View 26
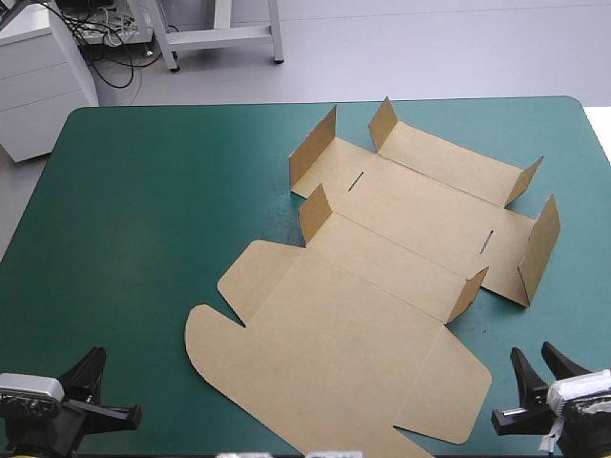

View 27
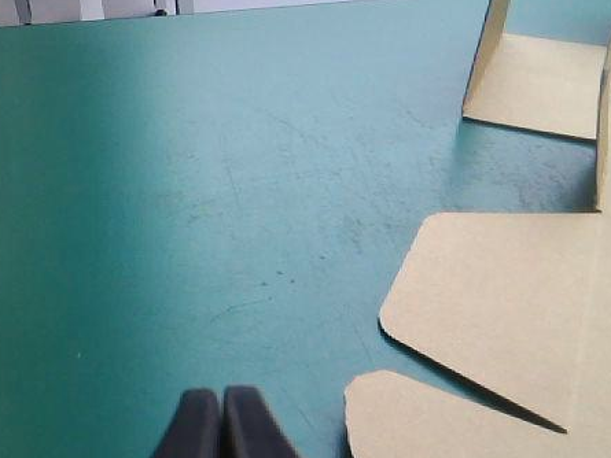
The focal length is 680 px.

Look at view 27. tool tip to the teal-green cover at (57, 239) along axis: 319mm
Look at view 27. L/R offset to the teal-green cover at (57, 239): left by 102mm
